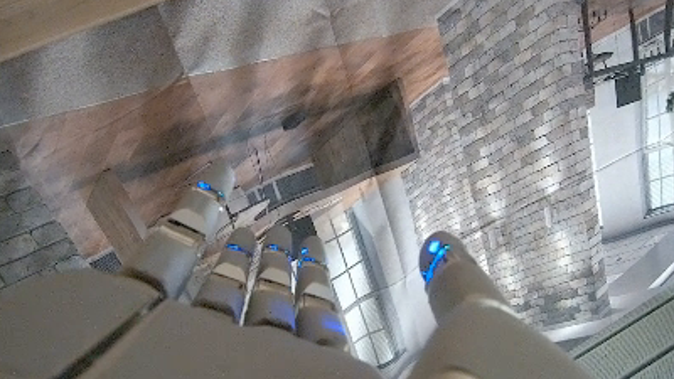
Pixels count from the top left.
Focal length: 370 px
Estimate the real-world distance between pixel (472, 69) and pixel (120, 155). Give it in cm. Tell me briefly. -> The Euclidean distance from pixel (472, 69) to pixel (120, 155) measures 54.9 centimetres.
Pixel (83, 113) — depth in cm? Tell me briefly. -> The scene depth at pixel (83, 113) is 49.8 centimetres.
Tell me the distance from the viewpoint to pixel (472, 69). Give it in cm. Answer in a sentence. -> From the viewpoint of this photo, pixel (472, 69) is 64.1 centimetres away.
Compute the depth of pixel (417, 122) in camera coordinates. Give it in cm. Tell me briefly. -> Measured from the camera, pixel (417, 122) is 61.8 centimetres away.
